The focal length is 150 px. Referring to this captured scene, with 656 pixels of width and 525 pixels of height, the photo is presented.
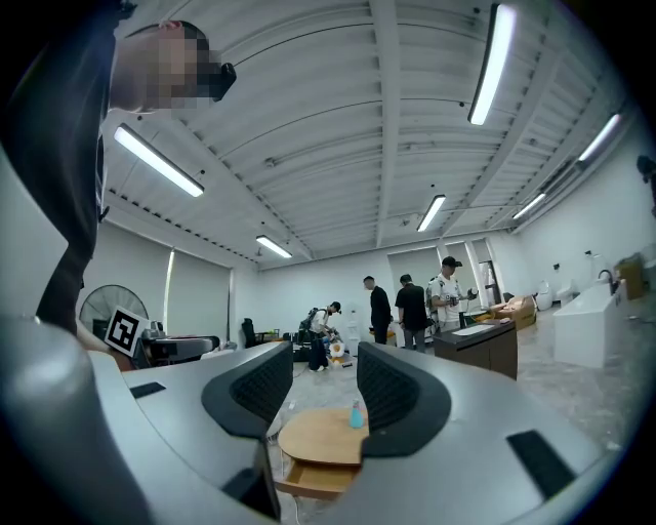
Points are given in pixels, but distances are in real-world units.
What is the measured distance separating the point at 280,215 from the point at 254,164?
1.10m

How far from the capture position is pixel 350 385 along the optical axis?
77.59 inches

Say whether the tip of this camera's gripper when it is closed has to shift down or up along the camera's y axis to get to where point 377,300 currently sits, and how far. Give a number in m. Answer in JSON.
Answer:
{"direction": "down", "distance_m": 0.529}

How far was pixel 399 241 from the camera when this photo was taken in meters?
3.86

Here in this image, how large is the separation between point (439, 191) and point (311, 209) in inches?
89.95

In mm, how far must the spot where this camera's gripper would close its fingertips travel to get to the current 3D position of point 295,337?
4357

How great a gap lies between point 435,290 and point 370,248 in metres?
2.42

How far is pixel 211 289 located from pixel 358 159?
3.91 m

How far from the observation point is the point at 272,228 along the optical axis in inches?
107.61

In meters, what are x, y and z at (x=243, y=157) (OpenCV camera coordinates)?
(-0.940, -1.227, 1.429)

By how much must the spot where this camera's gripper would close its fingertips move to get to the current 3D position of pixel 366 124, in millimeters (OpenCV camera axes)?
(420, -1485, 1121)

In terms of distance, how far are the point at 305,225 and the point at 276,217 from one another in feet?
2.08

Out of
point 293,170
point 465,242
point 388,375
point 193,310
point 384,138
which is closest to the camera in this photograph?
point 388,375

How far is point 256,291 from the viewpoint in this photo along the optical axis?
14.558ft

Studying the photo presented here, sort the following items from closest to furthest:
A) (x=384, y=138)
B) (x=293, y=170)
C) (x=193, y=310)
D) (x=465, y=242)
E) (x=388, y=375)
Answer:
(x=388, y=375), (x=384, y=138), (x=293, y=170), (x=193, y=310), (x=465, y=242)

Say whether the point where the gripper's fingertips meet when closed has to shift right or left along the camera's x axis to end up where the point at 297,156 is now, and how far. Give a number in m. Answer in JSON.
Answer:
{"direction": "left", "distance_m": 0.318}

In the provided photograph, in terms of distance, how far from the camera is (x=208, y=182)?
160.6 centimetres

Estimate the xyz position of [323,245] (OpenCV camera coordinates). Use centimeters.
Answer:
(-6.8, -50.6, 401.2)

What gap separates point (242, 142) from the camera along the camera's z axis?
4.099 feet

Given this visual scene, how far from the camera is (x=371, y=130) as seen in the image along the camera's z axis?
129.6cm

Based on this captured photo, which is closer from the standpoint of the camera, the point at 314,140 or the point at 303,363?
the point at 314,140

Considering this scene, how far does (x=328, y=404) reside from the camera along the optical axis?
4.935ft

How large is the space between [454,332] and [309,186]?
8.224 ft

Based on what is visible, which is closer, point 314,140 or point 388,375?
point 388,375

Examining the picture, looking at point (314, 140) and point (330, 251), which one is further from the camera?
point (330, 251)

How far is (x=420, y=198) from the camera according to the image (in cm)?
239.6

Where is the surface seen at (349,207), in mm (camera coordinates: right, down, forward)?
(404, -1006, 2598)
